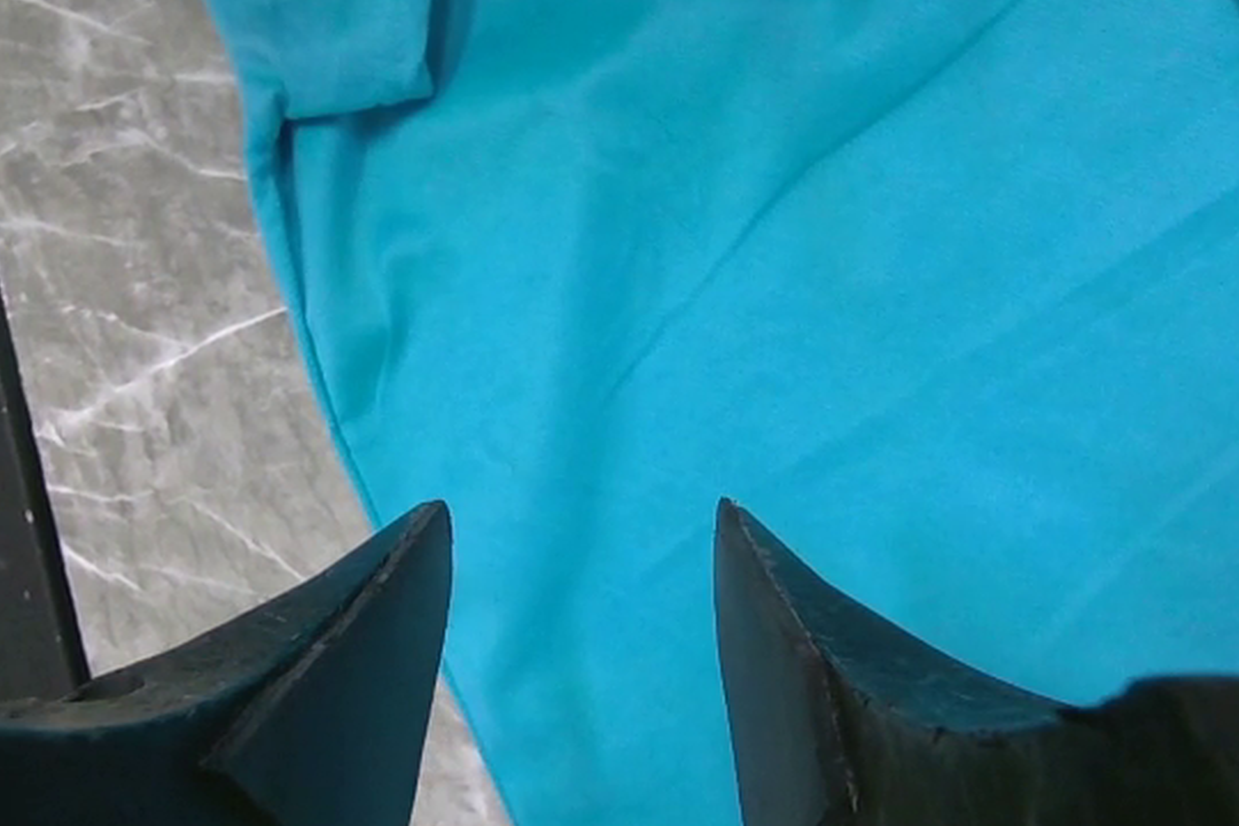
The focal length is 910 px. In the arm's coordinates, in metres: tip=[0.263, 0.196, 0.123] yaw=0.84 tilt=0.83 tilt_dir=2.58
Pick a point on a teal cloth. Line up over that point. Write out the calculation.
Teal cloth: pixel (870, 203)
Spot straight below the gripper: (668, 457)
Offset right in the picture ≈ 0.055 m
Offset up in the picture ≈ 0.069 m
Picture right, in the arm's axes = (cos(yaw), sin(yaw)) = (cos(0.84), sin(0.84)) = (0.667, 0.745)
Picture up, in the arm's axes = (-sin(yaw), cos(yaw)) = (-0.745, 0.667)
Move = offset right · picture right + offset up · picture up = 0.055 · (0.667, 0.745) + 0.069 · (-0.745, 0.667) = (-0.015, 0.087) m
Target = tip + move = (0.263, 0.196) + (-0.015, 0.087) = (0.248, 0.283) m
Distance to move = √((-0.015)² + 0.087²) = 0.088 m
Lined up before the move (within 0.02 m)? 0.088 ≥ 0.02, so no
